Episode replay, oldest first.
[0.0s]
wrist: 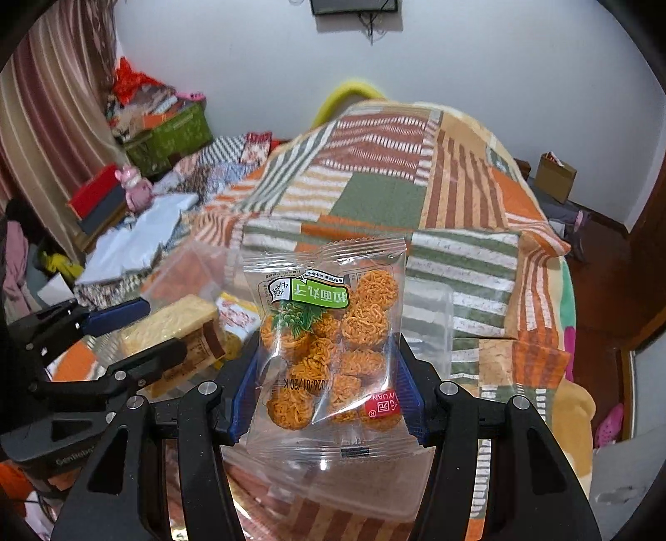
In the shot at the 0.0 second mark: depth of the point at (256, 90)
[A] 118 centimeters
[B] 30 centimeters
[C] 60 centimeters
[A]
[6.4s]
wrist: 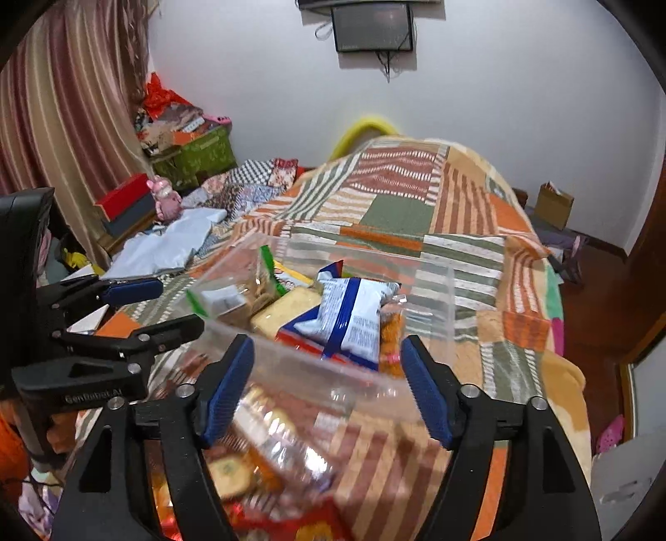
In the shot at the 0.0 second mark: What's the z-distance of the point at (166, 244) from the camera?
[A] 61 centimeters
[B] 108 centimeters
[A]
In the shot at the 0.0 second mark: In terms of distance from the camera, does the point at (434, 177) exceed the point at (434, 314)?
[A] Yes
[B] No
[A]
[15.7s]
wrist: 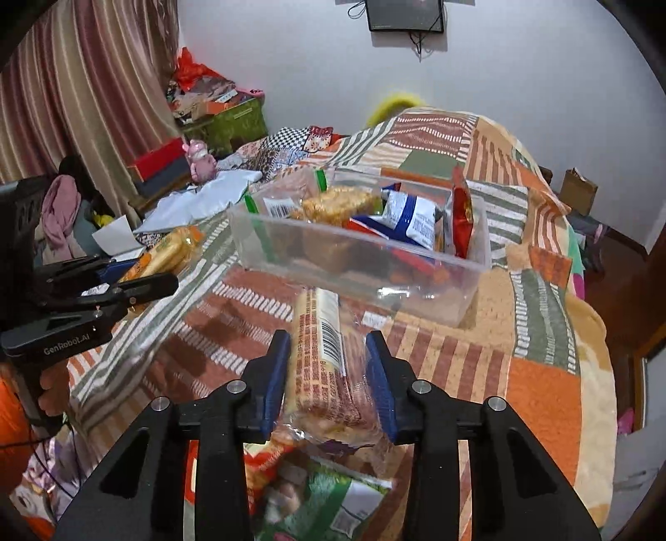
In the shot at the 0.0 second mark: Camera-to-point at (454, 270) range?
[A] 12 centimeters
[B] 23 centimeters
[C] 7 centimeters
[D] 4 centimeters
[B]
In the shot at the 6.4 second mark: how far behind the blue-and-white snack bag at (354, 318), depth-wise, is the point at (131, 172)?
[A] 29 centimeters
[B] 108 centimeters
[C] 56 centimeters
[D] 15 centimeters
[B]
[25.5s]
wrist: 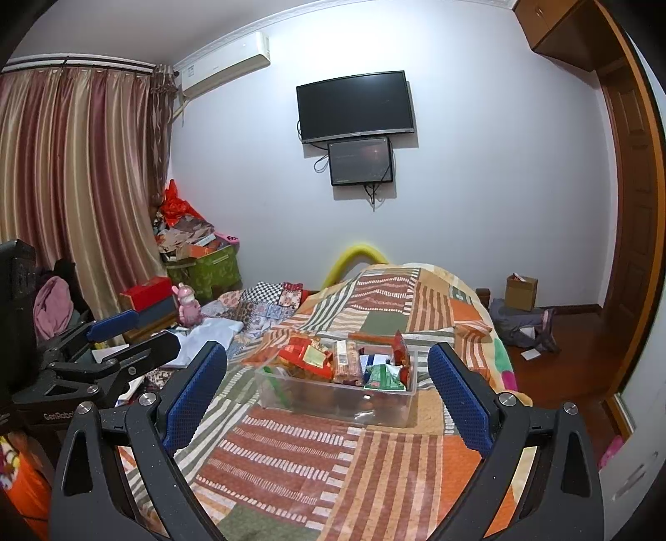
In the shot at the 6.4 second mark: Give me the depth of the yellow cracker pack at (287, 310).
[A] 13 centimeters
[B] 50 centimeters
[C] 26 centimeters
[C]
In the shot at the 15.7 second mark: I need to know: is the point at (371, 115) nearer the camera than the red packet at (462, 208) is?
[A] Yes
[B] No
[B]
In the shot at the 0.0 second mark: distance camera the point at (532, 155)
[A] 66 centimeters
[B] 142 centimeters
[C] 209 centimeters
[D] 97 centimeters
[D]
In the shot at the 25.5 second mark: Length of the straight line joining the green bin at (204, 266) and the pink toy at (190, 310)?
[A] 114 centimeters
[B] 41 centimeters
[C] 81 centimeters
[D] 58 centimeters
[D]
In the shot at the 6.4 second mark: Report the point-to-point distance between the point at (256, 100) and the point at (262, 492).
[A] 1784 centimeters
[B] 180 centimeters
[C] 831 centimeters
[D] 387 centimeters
[B]
